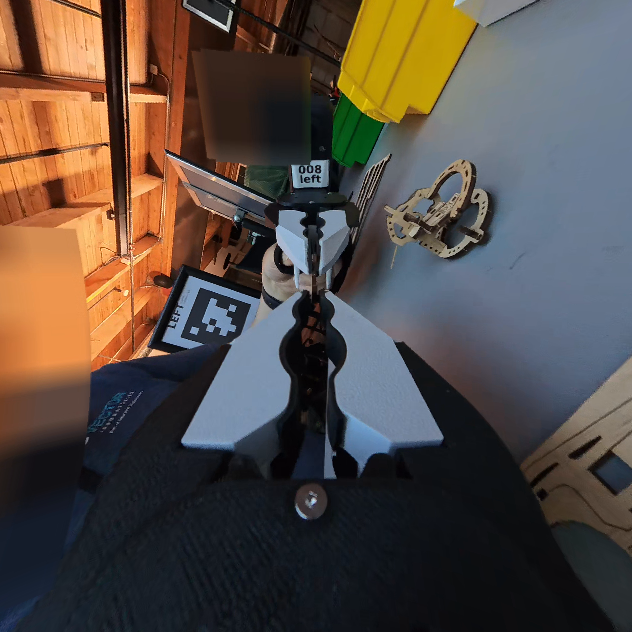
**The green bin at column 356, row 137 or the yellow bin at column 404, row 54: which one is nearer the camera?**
I'd say the yellow bin.

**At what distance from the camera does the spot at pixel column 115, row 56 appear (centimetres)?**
Somewhere near 271.8 cm.

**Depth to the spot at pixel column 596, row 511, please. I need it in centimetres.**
It's about 6.8 cm away.

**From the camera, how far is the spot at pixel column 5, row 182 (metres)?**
2.551 m, roughly.

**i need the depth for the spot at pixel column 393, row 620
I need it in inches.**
Looks like 1.5 in.

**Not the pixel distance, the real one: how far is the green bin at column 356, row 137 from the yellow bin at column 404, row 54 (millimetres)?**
Estimated: 330 mm.

